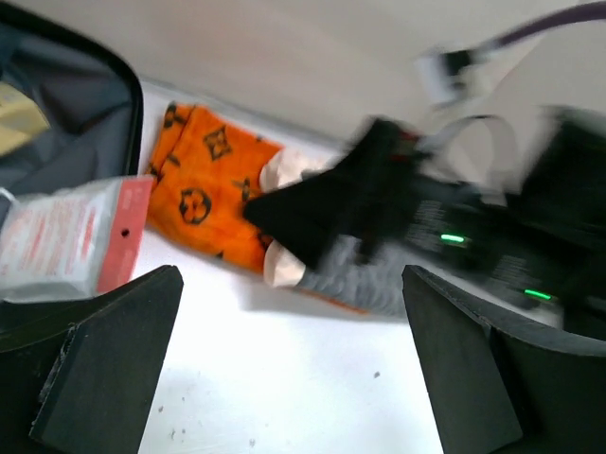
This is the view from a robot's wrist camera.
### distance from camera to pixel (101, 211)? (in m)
roughly 0.34 m

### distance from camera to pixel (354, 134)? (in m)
roughly 0.89 m

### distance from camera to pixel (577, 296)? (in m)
roughly 0.20 m

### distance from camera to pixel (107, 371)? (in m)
roughly 0.10 m

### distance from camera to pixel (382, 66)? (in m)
roughly 0.73 m

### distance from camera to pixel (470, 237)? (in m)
roughly 0.23 m

